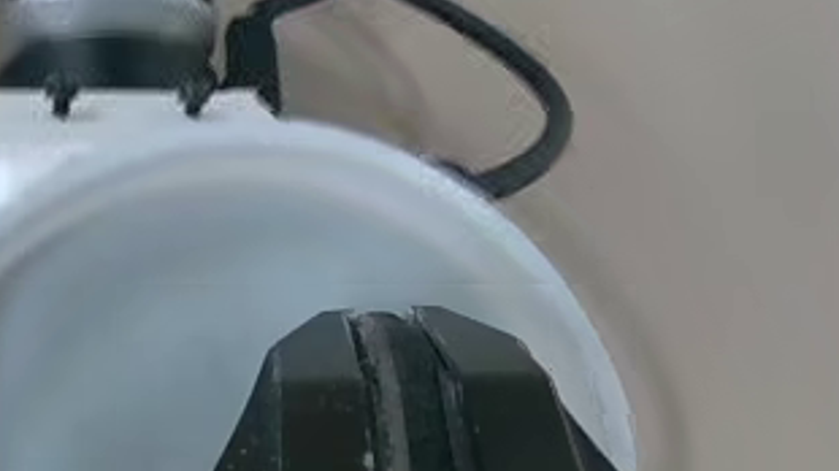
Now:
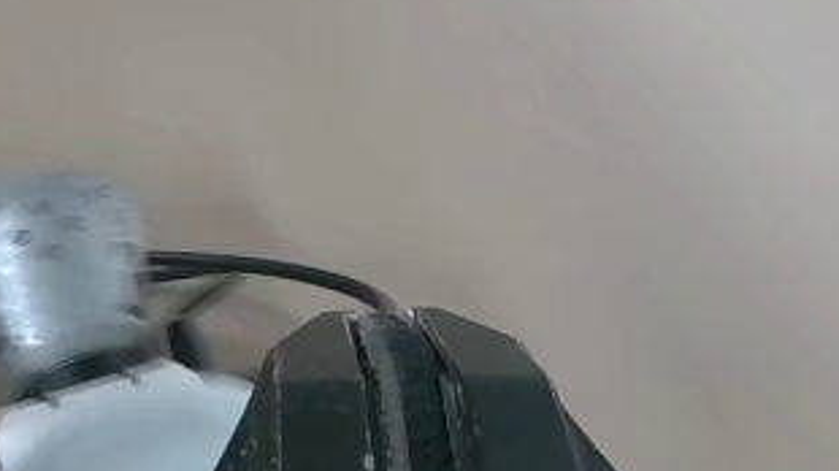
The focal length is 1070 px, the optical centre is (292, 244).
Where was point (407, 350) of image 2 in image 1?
on the gripper
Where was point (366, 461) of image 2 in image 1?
on the gripper
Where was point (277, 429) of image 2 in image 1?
on the gripper
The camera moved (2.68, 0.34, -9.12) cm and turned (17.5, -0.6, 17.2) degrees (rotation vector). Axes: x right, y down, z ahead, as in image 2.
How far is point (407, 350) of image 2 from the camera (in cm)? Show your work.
Match in image 1: it moves with the camera, so can't triangulate
Depth ≈ 8.0 cm
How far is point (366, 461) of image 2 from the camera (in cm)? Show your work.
Match in image 1: it moves with the camera, so can't triangulate
Depth ≈ 7.0 cm
